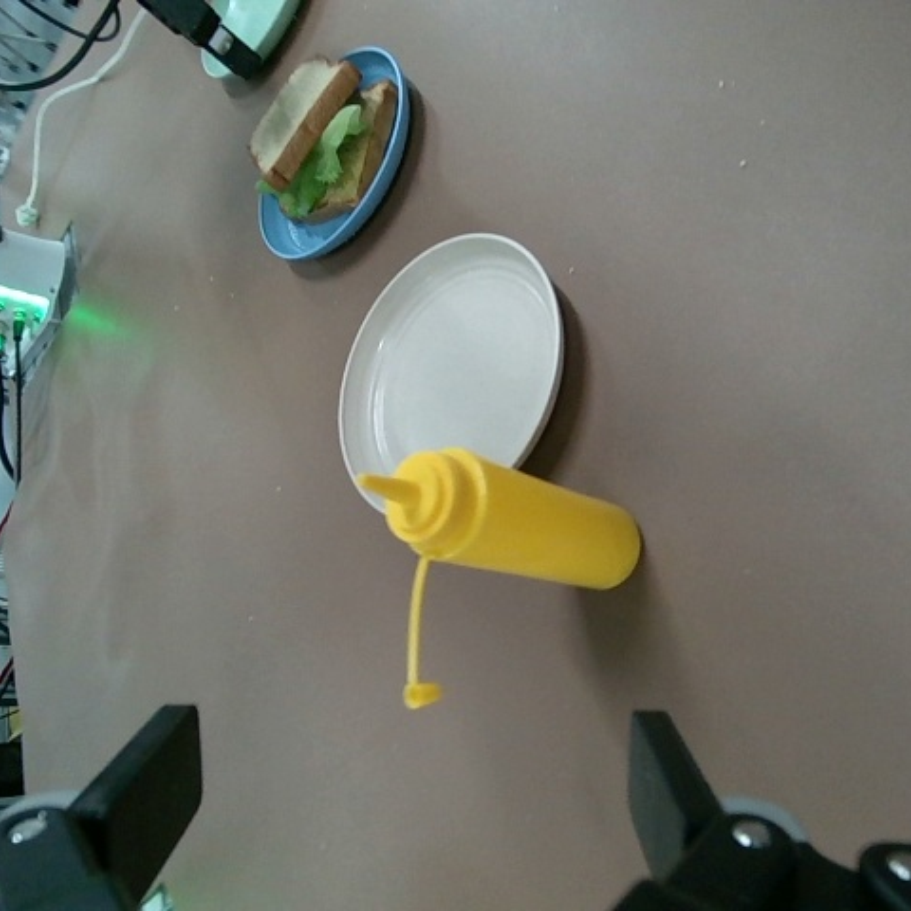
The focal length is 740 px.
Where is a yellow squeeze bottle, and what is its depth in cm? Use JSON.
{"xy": [467, 511], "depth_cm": 29.3}
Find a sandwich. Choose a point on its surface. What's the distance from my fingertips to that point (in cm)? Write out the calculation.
Where the fingertips would meet: at (421, 726), depth ≈ 16.4 cm
Sandwich: at (319, 141), depth ≈ 64.9 cm
Ahead = object depth − fingertip depth = 64.9 − 16.4 = 48.5 cm
Right of the fingertips ≈ -12.2 cm
Down from the fingertips ≈ -34.1 cm
Total distance = √(ahead² + right² + down²) = √(48.5² + (-12.2)² + (-34.1)²) = 60.5 cm
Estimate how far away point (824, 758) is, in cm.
30.7
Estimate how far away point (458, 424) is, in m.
0.490
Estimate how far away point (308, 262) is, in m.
0.677
